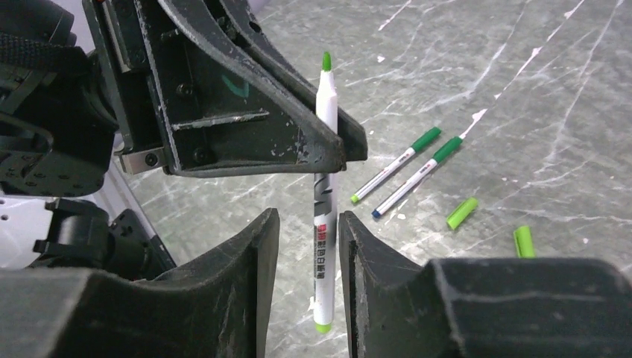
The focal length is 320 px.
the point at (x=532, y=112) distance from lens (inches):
15.2
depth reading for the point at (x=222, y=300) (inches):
2.6
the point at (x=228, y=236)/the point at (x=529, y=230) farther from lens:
point at (x=228, y=236)
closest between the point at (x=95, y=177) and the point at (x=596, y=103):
point at (x=95, y=177)
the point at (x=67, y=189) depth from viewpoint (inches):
9.5
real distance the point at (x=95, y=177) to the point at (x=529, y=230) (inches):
15.6
